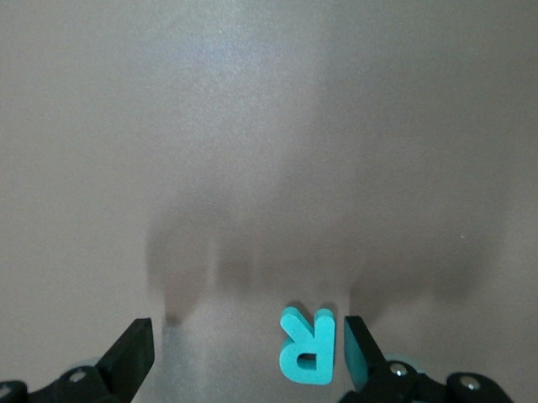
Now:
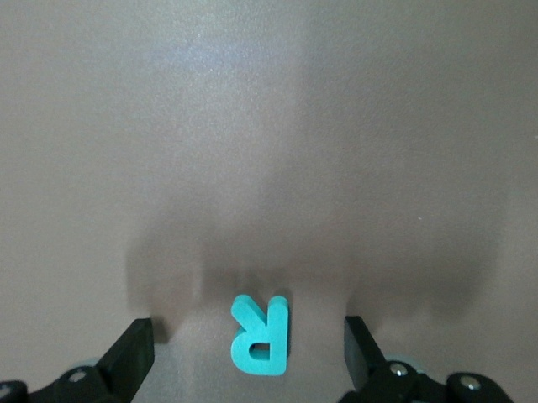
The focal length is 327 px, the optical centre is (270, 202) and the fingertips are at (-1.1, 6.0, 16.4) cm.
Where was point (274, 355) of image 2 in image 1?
[321, 366]
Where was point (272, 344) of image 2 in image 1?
[319, 355]
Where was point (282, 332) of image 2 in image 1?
[328, 344]
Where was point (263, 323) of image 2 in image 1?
[311, 335]
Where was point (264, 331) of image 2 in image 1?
[311, 342]
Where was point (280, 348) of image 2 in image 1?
[326, 359]
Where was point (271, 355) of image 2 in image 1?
[317, 365]
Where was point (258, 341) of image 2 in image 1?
[305, 352]
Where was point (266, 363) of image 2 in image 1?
[313, 373]
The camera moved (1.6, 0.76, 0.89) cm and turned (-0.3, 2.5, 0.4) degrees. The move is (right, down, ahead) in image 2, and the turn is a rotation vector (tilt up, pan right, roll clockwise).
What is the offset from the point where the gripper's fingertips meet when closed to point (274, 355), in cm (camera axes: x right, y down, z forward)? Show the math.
In image 1: (321, 366)
Lens distortion: small
With the camera's turn undone = (321, 366) rotated by (0.3, -2.5, -0.4) degrees = (307, 363)
Shift in x = 307 - 274 = 33 px
Pixels from centre = 307 - 270 = 37 px
Depth = (focal length * move right - pixels from centre * move ahead) / shift = (327 * 1.6 - 37 * 0.89) / 33 = (523.2 - 32.93) / 33 = 490.27 / 33 = 14.9 cm
Right of the camera = (x - centre x) * depth / focal length = (274 - 270) * 14.9 / 327 = 0.2 cm
Down from the camera = (y - centre y) * depth / focal length = (355 - 202) * 14.9 / 327 = 7.0 cm
Offset = (right, down, depth) - fingertips = (0.2, 7.0, 14.9) - (-1.1, 6.0, 16.4) = (1.3, 1.0, -1.5) cm
Between the fingers? yes
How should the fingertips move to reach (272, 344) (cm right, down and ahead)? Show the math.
In image 1: (319, 355)
Lens distortion: small
With the camera's turn undone = (319, 355) rotated by (0.3, -2.5, -0.4) degrees = (305, 352)
Shift in x = 305 - 272 = 33 px
Pixels from centre = 305 - 270 = 35 px
Depth = (focal length * move right - pixels from centre * move ahead) / shift = (327 * 1.6 - 35 * 0.89) / 33 = (523.2 - 31.15) / 33 = 492.05 / 33 = 14.9 cm
Right of the camera = (x - centre x) * depth / focal length = (272 - 270) * 14.9 / 327 = 0.1 cm
Down from the camera = (y - centre y) * depth / focal length = (344 - 202) * 14.9 / 327 = 6.5 cm
Offset = (right, down, depth) - fingertips = (0.1, 6.5, 14.9) - (-1.1, 6.0, 16.4) = (1.2, 0.5, -1.5) cm
Between the fingers? yes
